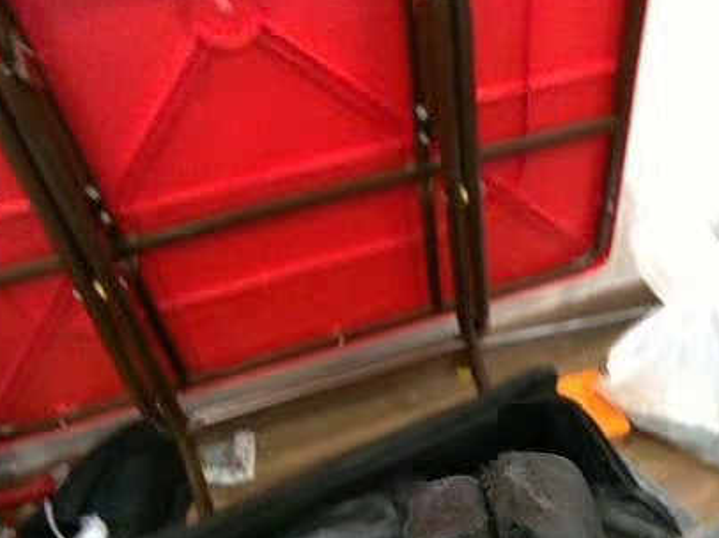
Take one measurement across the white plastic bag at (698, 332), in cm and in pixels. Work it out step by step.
Physical size ≈ 32.1 cm
Endpoints: (696, 225), (702, 457)
Size in pixels = √((702 − 696)² + (457 − 225)²) = 232 px
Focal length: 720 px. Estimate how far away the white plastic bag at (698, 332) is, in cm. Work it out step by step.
Depth = focal length × physical size / size in pixels = 720 × 32.1 / 232 = 99.6 cm
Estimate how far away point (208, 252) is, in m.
0.798
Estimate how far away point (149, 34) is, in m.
0.631
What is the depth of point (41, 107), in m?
0.598
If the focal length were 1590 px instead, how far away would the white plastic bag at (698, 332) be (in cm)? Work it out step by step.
Depth = focal length × physical size / size in pixels = 1590 × 32.1 / 232 = 220.0 cm
